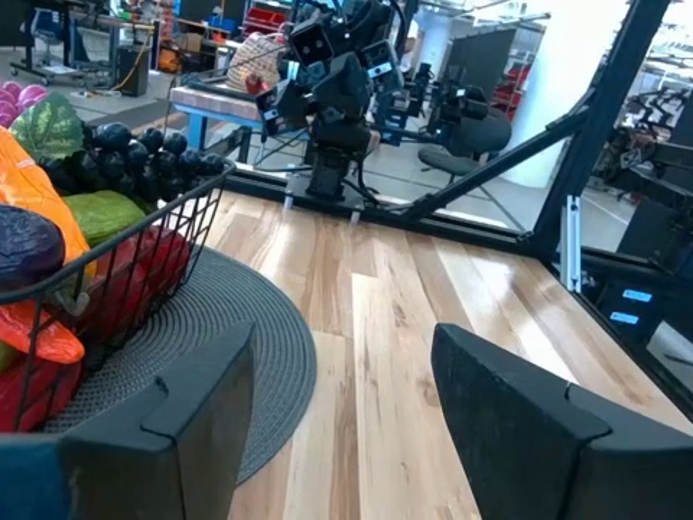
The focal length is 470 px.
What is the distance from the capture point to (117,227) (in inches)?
11.59

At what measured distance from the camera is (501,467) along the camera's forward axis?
79 mm

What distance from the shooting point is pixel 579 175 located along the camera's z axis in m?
0.728

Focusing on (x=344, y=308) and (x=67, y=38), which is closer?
(x=344, y=308)

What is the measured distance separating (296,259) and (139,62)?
5.039 metres

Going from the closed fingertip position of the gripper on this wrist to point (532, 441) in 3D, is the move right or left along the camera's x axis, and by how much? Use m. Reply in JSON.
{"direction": "right", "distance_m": 0.026}

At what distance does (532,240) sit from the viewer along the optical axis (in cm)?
77.7

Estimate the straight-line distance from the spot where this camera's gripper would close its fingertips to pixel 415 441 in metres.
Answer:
0.248

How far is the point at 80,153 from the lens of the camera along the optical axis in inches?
11.34

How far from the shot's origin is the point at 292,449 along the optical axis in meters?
0.293

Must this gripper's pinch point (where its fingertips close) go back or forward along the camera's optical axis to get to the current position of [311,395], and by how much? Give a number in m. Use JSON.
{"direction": "forward", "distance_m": 0.231}

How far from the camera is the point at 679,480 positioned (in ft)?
0.158

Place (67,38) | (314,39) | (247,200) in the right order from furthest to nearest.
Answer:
(67,38) > (247,200) > (314,39)

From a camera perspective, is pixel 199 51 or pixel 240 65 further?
pixel 199 51

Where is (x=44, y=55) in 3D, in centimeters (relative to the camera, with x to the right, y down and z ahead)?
(-308.2, -208.7, 451.9)

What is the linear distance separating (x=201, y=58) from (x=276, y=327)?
4.956 meters

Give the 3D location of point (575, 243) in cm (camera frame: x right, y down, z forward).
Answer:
(33.8, -2.5, 71.9)

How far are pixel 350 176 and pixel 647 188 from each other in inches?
19.40

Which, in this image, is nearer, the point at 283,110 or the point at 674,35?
the point at 283,110

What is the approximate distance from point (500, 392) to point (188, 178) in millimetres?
314

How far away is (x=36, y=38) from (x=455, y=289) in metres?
5.527

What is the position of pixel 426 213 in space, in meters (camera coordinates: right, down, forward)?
(0.125, -0.074, 0.753)

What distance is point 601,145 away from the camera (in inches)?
27.81

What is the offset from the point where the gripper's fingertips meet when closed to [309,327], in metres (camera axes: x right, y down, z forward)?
(-0.036, 0.041, 0.317)

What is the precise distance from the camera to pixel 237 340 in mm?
91

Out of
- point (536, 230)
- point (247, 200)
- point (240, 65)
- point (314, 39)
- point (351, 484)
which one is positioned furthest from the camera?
point (240, 65)

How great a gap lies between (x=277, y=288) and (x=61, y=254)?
292 mm
